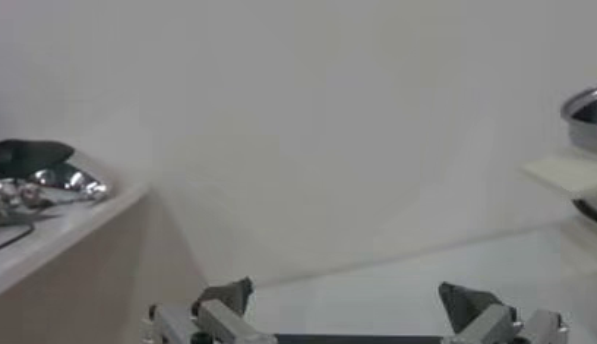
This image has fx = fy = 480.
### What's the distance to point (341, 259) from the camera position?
73.9cm

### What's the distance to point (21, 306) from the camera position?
84.6cm

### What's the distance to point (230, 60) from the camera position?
68.6cm

